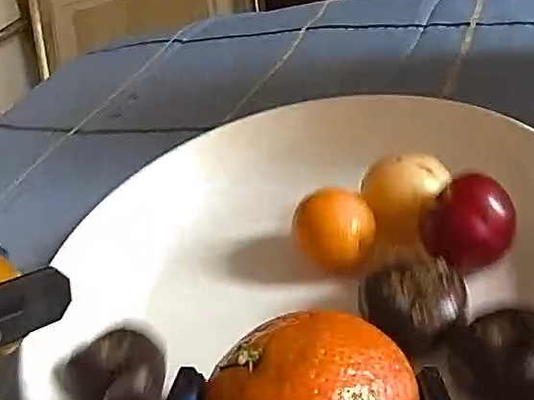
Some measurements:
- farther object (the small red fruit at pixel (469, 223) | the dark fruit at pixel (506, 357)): The small red fruit
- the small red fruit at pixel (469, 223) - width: 1.4 inches
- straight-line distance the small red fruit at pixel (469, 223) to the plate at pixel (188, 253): 5.8 inches
